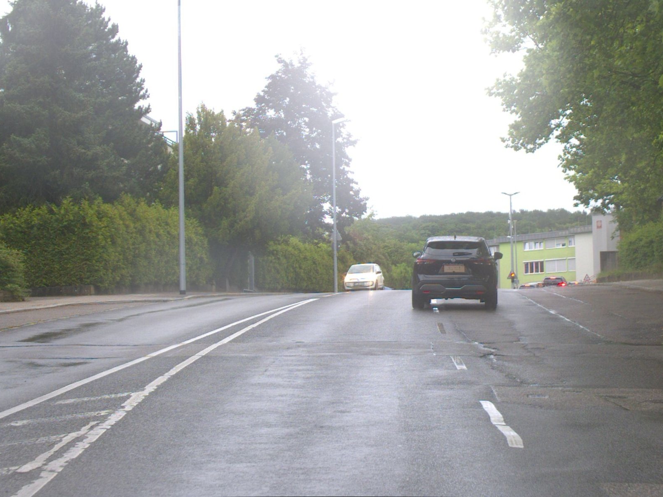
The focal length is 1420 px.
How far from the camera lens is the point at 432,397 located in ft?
44.2

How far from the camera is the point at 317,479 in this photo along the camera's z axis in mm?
8845

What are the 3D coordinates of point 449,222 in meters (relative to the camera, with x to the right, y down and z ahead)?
(2.47, -0.54, 29.70)

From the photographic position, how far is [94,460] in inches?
379

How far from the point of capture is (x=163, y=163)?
2431 inches

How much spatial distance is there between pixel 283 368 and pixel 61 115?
32.4m

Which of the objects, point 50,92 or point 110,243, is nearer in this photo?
point 110,243

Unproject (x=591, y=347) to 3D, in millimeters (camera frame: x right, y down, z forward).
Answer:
(3606, 1364, 19736)

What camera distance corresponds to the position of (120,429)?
11.2 meters

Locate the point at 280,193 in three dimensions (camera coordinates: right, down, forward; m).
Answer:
(-2.33, -2.49, 64.66)

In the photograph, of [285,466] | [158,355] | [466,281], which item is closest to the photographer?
[285,466]

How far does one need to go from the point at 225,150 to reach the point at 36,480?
178 feet

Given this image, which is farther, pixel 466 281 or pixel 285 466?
pixel 466 281

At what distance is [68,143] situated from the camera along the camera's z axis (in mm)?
47534

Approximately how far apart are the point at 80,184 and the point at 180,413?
35573mm

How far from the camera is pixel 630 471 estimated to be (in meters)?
9.41

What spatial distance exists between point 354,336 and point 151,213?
29.8 metres

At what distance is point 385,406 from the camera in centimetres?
1270

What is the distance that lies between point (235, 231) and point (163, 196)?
3409 mm

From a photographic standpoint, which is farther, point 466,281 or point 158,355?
point 466,281

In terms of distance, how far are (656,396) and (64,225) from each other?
3277 cm

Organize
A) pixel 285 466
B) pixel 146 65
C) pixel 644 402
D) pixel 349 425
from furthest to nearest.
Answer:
1. pixel 146 65
2. pixel 644 402
3. pixel 349 425
4. pixel 285 466

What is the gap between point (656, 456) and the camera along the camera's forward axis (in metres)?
10.1
